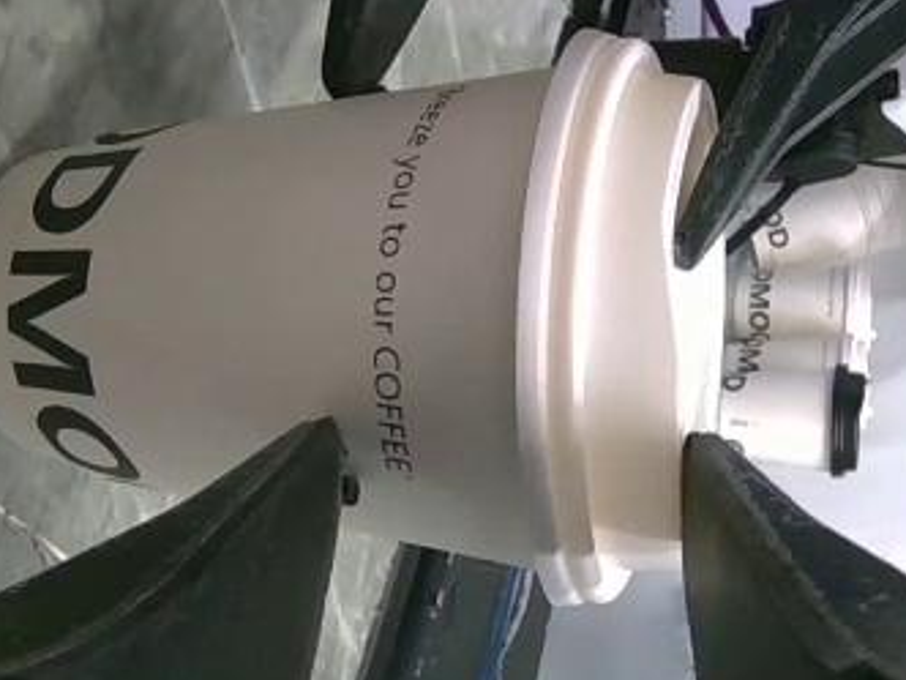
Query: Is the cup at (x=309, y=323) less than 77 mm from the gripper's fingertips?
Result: yes
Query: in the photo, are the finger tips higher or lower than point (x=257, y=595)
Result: higher
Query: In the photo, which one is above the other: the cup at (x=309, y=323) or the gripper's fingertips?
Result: the cup at (x=309, y=323)
